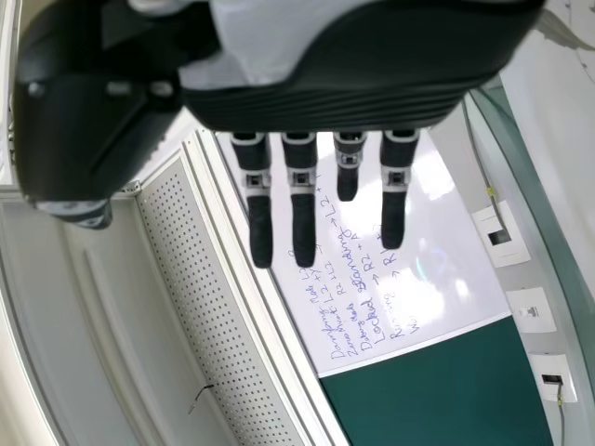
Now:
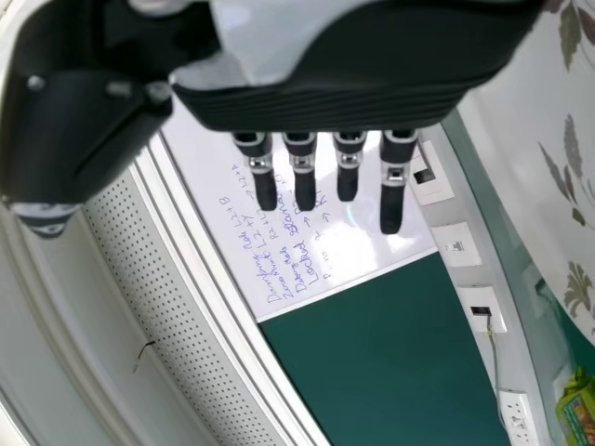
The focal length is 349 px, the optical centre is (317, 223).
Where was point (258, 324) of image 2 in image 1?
[320, 380]
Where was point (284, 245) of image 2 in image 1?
[351, 302]
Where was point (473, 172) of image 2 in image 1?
[551, 234]
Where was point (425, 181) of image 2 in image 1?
[500, 243]
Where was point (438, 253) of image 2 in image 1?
[511, 317]
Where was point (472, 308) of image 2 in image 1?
[543, 376]
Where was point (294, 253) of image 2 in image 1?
[361, 310]
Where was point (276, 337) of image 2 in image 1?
[338, 395]
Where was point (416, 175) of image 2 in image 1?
[490, 235]
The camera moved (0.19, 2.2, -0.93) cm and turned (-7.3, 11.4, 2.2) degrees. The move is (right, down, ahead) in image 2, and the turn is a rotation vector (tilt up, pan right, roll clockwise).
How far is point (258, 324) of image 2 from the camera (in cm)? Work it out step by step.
Same point in image 1: (320, 380)
Lens distortion: too large to triangulate
Depth by eye ~ 70.4 cm
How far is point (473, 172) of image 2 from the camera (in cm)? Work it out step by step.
Same point in image 1: (551, 234)
Lens distortion: too large to triangulate
Depth by eye ~ 49.1 cm
